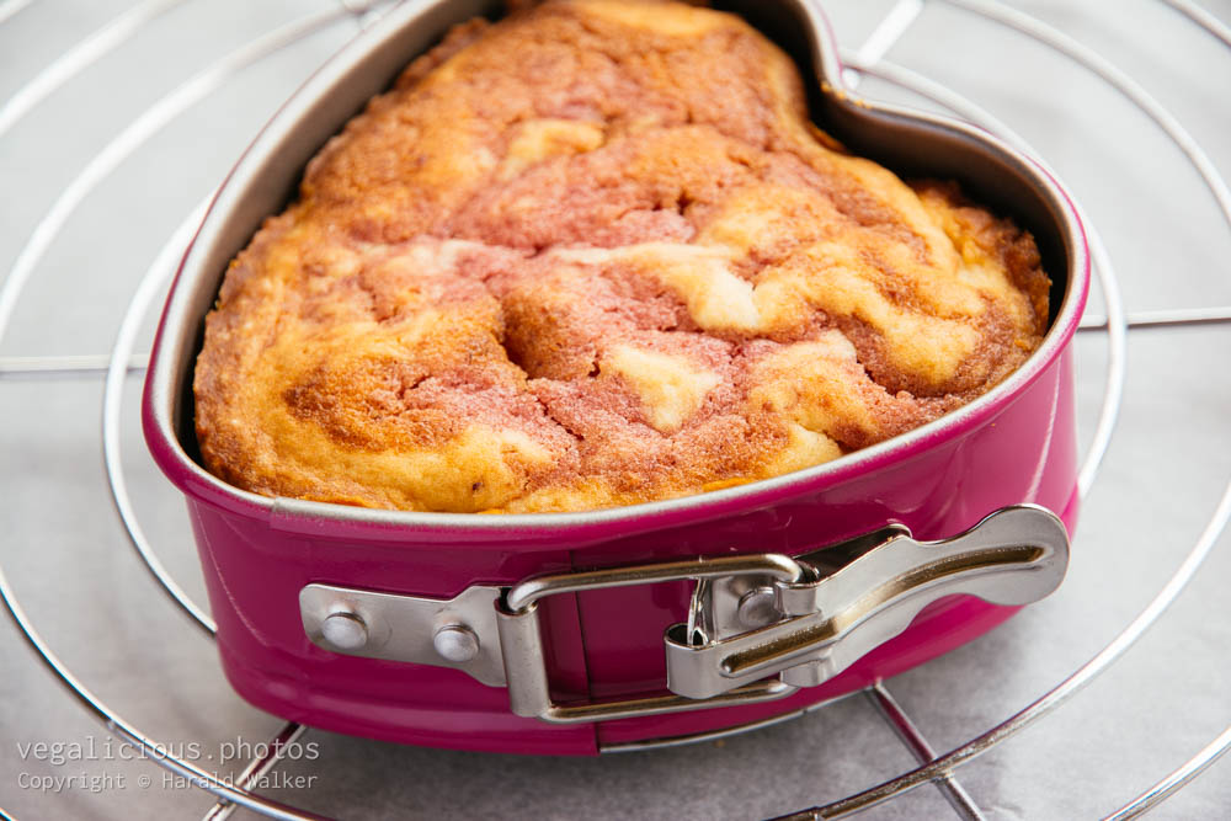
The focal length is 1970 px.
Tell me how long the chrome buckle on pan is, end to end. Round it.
0.08 m

